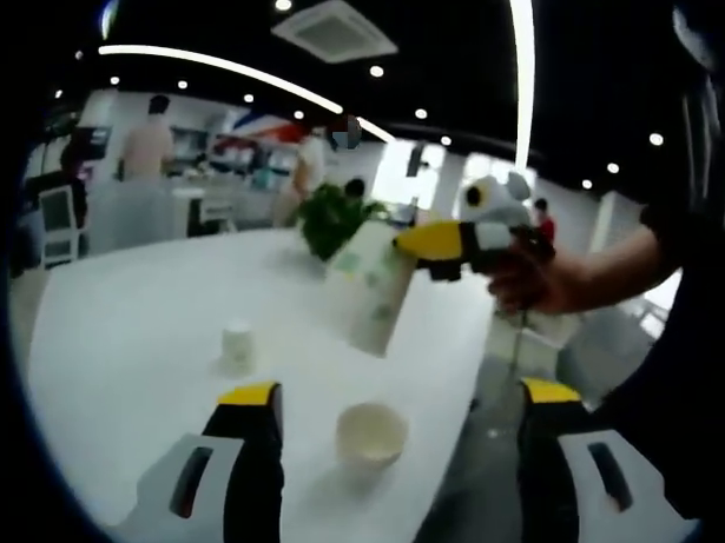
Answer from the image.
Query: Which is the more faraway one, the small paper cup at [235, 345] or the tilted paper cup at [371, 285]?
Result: The small paper cup
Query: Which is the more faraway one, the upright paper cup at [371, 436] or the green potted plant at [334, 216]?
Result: The green potted plant
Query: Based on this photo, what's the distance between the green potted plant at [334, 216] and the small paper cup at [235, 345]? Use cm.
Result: 51.7 cm
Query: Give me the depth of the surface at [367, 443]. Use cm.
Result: 19.8 cm
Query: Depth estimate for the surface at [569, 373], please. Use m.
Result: 0.833 m
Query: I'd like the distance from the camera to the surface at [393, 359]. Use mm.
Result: 496 mm
